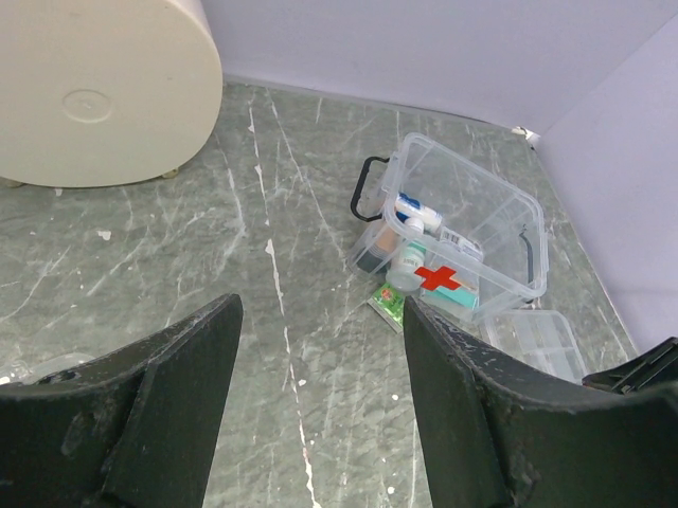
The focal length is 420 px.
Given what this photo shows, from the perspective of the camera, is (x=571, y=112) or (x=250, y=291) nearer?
(x=250, y=291)

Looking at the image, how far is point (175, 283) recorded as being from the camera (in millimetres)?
440

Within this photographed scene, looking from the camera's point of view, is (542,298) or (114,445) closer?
(114,445)

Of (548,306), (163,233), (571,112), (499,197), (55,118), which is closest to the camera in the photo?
(55,118)

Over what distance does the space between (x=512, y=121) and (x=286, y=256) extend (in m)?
0.647

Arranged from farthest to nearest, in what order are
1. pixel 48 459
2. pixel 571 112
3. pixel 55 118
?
pixel 571 112
pixel 55 118
pixel 48 459

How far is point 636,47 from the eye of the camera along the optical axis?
0.736 m

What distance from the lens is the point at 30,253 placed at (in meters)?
0.397

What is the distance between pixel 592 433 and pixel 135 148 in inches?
17.68

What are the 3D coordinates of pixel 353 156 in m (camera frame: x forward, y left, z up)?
(0.642, -0.024, 0.156)

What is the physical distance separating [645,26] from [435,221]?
1.722 ft

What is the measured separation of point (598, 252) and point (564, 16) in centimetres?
43.0

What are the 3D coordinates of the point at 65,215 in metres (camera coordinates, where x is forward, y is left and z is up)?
(0.428, 0.284, 0.043)

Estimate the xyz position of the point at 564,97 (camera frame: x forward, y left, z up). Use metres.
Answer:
(0.833, -0.458, 0.322)

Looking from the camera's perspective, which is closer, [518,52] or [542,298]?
[542,298]

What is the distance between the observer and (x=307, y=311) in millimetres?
484

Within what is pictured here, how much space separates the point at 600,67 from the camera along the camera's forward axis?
2.516ft

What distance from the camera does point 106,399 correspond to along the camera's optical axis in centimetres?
6.7

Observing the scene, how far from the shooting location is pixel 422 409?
12.6cm

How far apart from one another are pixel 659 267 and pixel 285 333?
66.3cm

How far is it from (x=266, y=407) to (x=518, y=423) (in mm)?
386

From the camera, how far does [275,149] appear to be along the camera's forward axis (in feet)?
1.924

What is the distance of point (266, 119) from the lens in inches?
23.93
